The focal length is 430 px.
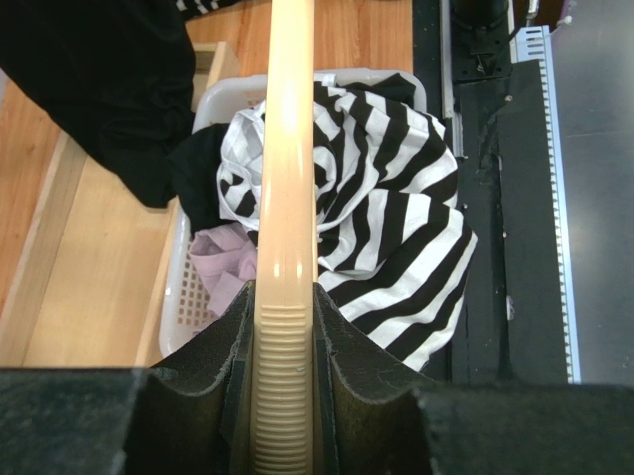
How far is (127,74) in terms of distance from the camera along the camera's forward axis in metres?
0.533

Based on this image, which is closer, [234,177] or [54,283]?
[234,177]

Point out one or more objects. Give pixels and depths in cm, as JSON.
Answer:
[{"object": "white basket", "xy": [176, 297], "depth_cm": 46.3}]

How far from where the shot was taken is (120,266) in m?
0.592

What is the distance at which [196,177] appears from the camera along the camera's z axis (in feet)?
1.595

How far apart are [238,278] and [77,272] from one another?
1.040ft

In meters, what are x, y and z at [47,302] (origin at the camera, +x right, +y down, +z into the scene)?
(-0.395, 0.095, 0.599)

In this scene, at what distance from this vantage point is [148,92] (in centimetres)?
56.1

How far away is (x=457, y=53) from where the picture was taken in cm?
57.2

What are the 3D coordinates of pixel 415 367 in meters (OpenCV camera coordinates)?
(0.087, 0.117, 0.390)

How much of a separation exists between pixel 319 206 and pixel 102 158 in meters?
0.385

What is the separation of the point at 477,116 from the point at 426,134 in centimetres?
19.2

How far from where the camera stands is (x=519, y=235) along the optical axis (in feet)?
1.664

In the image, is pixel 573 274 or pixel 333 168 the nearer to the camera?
pixel 333 168

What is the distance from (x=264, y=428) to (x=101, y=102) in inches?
23.30

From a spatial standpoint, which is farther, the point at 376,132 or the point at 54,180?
the point at 54,180

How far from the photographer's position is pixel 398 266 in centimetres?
38.5

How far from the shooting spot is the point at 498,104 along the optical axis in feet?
1.805
